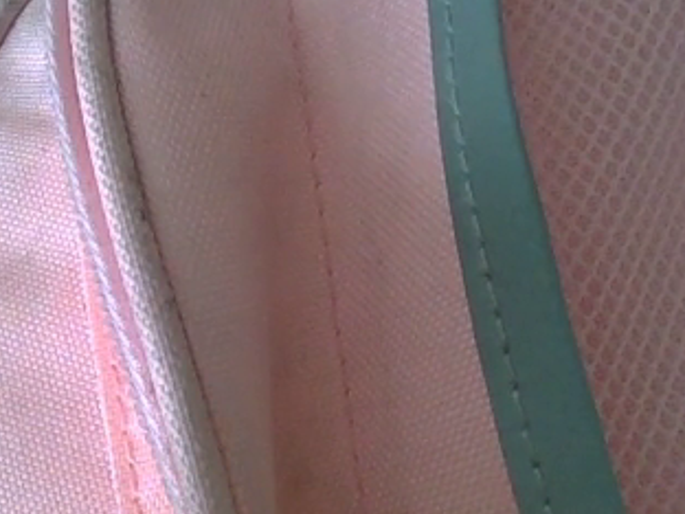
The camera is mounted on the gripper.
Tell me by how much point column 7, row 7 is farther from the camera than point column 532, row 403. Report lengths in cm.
3.0 centimeters

